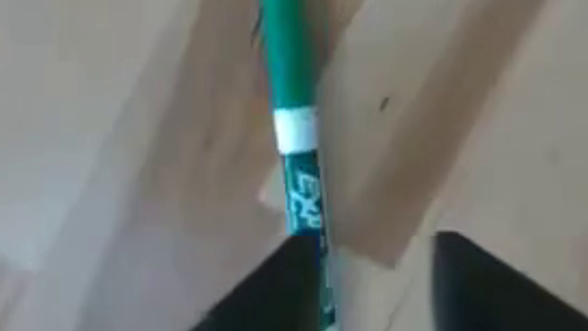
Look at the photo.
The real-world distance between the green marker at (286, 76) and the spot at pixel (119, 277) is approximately 7 centimeters.
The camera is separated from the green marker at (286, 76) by 18 centimeters.
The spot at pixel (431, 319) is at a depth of 20 centimeters.
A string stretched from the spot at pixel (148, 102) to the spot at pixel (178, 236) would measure 4 centimeters.
